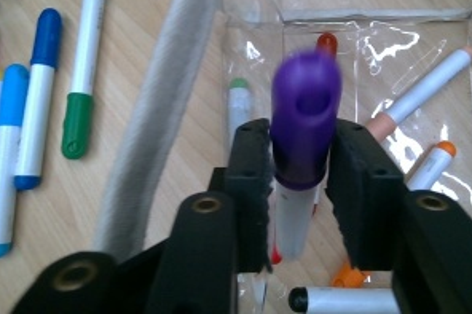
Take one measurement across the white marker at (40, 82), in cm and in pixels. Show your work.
Actual size ~ 13.3 cm
Edge pixels: (26, 188), (51, 8)
Apparent size = sqrt((51 - 26)**2 + (188 - 8)**2) = 182 px
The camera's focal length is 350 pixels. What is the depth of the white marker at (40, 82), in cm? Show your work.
Depth = focal length * actual size / apparent size = 350 * 13.3 / 182 = 25.6 cm
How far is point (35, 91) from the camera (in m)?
0.247
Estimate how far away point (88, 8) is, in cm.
26.4
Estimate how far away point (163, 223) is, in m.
0.244
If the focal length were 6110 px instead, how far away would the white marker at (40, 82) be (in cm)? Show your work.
Depth = focal length * actual size / apparent size = 6110 * 13.3 / 182 = 446.5 cm
